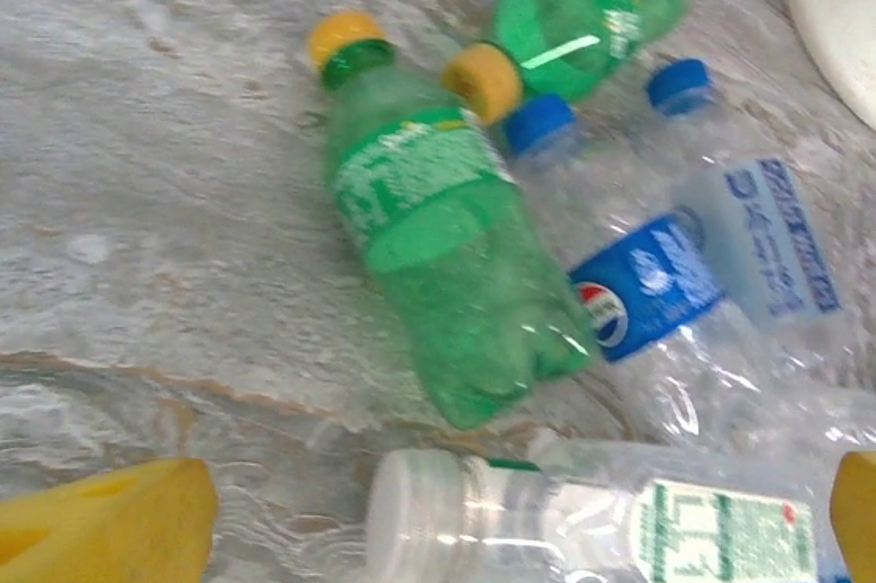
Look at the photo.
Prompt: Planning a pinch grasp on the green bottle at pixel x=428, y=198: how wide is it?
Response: 0.056 meters

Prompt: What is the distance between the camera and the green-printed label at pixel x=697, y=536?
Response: 0.196 meters

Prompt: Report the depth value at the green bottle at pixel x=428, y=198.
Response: 0.196 meters

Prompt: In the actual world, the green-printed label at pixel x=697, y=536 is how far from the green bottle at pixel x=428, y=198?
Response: 0.138 meters

